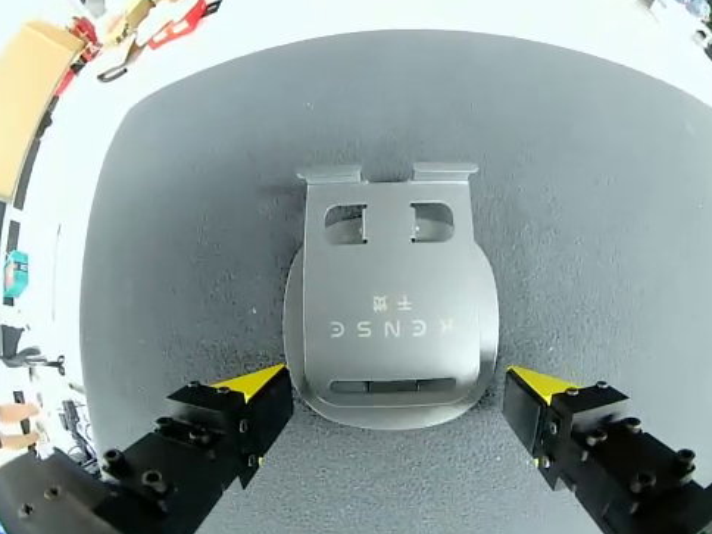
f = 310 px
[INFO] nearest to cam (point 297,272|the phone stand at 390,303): phone stand at 390,303
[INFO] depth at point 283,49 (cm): 14
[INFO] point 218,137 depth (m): 0.14
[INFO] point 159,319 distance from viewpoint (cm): 13
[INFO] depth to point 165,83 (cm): 16
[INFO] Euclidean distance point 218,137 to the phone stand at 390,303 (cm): 12
